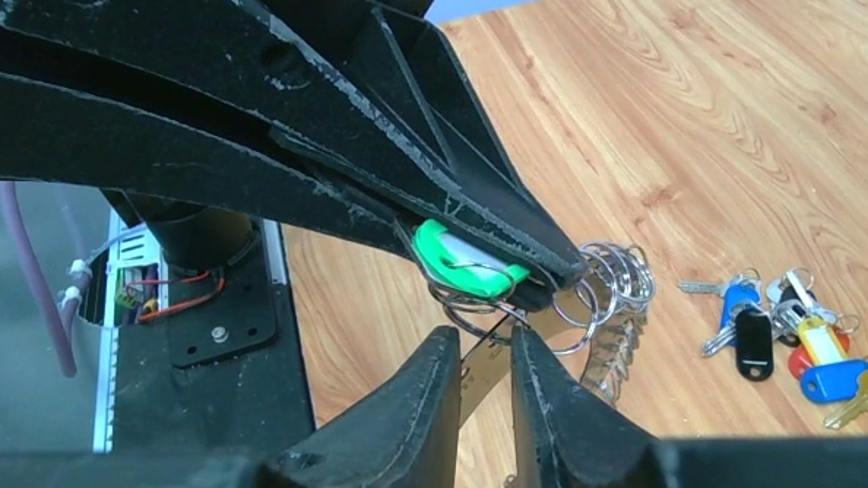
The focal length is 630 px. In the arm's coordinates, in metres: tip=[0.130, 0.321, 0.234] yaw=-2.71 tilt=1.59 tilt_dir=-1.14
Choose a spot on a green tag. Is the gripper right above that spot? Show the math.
Green tag: pixel (461, 268)
Where the gripper would land: (467, 344)
Error right in the image ~ 0.001 m
Error up in the image ~ 0.000 m
Image right, in the arm's axes = (cos(yaw), sin(yaw)) = (cos(-2.71), sin(-2.71)) = (-0.908, -0.418)
Image up, in the arm's axes = (-sin(yaw), cos(yaw)) = (0.418, -0.908)
Move = error right * image right + error up * image up = 0.001 * (-0.908, -0.418) + 0.000 * (0.418, -0.908) = (-0.001, 0.000) m
Target = tip + move = (0.130, 0.321) + (-0.001, 0.000) = (0.129, 0.321) m
Length of the move = sqrt((-0.001)**2 + 0.000**2) = 0.001 m
Lined up (within 0.02 m)? 0.001 < 0.02, so yes
